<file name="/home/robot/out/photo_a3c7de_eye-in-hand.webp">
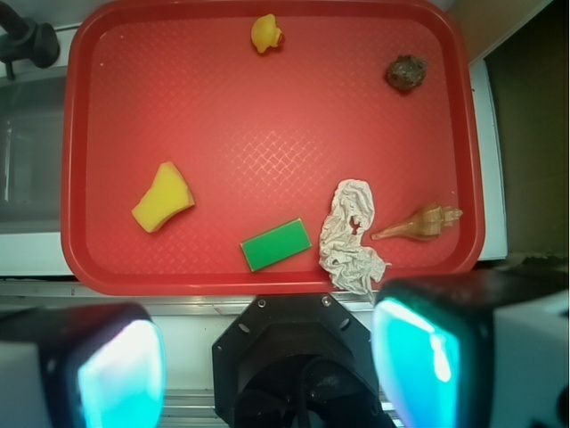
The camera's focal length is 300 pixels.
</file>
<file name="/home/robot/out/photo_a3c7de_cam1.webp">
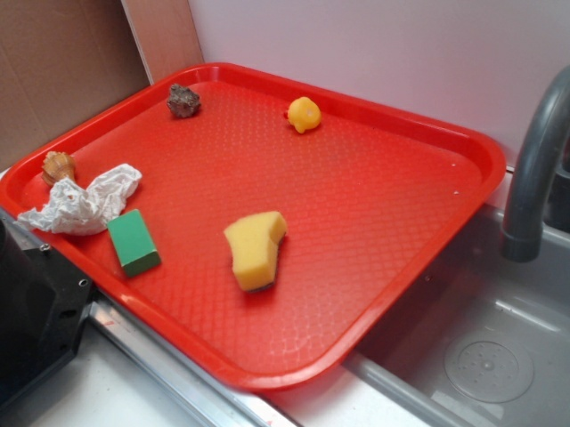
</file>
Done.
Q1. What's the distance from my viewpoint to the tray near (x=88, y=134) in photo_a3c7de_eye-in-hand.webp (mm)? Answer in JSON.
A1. {"estimate_mm": 291}

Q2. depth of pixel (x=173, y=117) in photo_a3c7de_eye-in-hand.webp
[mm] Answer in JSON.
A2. {"estimate_mm": 294}

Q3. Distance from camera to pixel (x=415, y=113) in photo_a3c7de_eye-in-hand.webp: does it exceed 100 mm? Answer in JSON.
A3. {"estimate": true}

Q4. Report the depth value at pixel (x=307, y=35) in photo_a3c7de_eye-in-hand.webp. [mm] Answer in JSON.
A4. {"estimate_mm": 300}

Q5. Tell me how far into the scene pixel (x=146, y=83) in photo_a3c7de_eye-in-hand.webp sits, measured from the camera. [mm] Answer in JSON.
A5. {"estimate_mm": 295}

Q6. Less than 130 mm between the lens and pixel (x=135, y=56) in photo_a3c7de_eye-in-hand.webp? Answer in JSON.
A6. {"estimate": false}

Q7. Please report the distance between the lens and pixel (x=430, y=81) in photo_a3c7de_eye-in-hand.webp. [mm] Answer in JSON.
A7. {"estimate_mm": 302}

